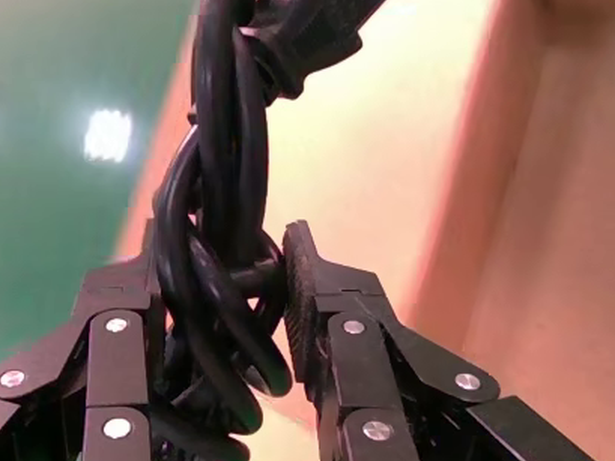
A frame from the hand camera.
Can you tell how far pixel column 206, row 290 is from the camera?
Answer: Around 0.137m
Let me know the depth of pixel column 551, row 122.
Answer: Around 0.309m
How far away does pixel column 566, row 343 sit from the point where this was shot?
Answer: Around 0.284m
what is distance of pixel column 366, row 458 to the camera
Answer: Around 0.092m
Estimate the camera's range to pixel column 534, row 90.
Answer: Around 0.314m
